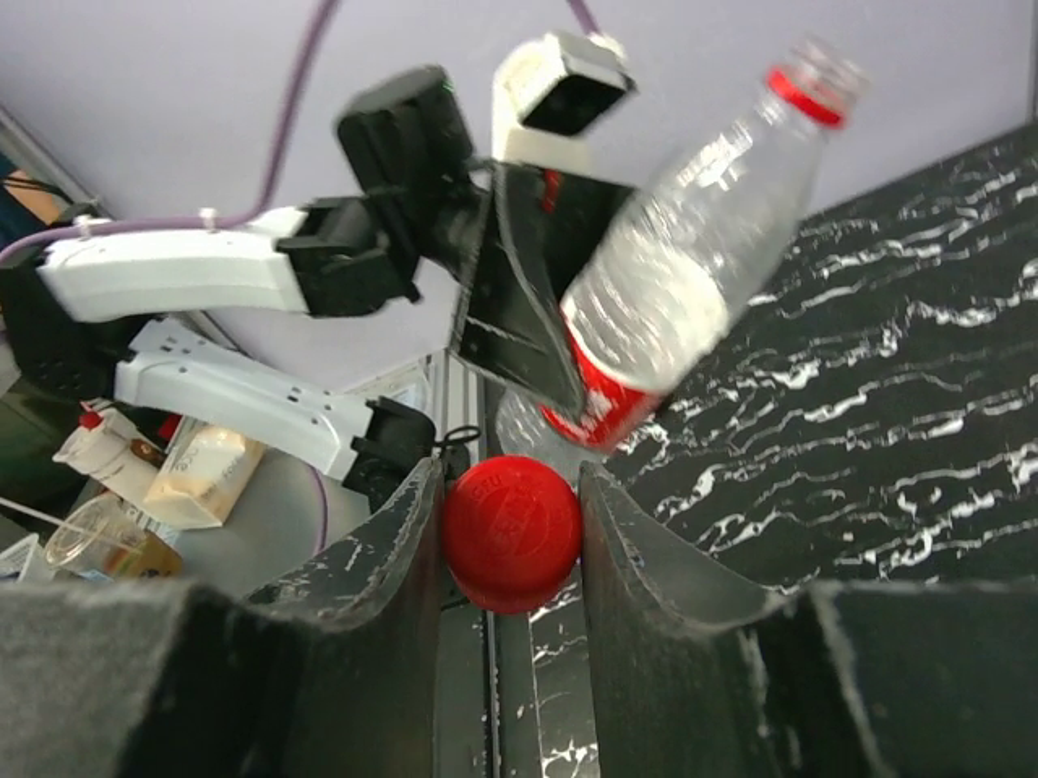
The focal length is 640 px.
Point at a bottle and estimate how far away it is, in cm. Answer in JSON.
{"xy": [698, 242], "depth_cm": 23.5}
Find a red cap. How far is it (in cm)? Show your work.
Position in the image: (510, 511)
Endpoints: (511, 457), (511, 611)
Apparent span = 611 − 457 = 154 px
Actual span ≈ 3.1 cm
Distance from the camera = focal length × actual span ÷ apparent span = 640 × 3.1 ÷ 154 = 12.9 cm
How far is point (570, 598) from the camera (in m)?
0.072
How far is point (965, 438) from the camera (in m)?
0.474
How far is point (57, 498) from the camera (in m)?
2.824
